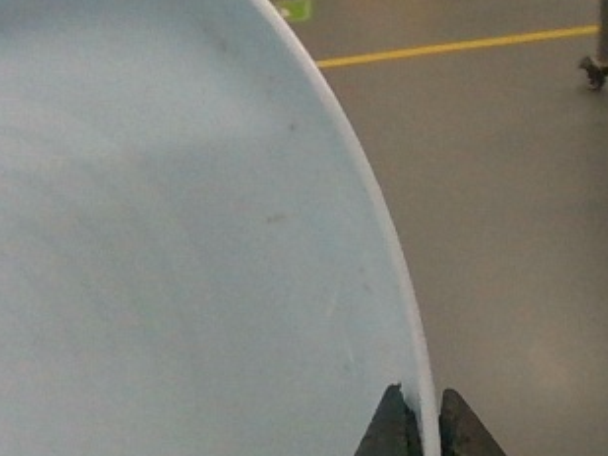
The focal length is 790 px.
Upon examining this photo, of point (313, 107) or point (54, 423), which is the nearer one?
point (313, 107)

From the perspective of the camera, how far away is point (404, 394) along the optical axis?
0.09 meters

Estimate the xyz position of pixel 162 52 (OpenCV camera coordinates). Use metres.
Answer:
(-0.021, -0.026, 0.120)

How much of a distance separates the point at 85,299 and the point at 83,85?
3.5 cm

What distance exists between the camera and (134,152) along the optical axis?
0.414 feet

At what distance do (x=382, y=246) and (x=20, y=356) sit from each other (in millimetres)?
72

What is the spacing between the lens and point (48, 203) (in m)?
0.13

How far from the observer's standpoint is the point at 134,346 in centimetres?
12.4

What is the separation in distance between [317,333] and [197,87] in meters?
0.04

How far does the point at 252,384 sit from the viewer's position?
0.368 ft

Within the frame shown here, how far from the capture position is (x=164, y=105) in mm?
122

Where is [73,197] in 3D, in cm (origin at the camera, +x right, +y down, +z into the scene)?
(-3.8, -0.5, 13.1)

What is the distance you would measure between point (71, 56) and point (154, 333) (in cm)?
4.8

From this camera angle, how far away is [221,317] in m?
0.12

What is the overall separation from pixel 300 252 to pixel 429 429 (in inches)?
1.25

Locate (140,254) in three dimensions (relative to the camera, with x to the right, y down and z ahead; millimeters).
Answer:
(-26, 4, 125)

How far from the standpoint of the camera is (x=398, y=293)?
91 mm

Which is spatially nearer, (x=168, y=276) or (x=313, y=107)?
(x=313, y=107)

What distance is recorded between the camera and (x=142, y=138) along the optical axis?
0.411 feet

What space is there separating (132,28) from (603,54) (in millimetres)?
2434

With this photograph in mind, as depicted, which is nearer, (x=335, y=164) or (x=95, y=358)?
(x=335, y=164)
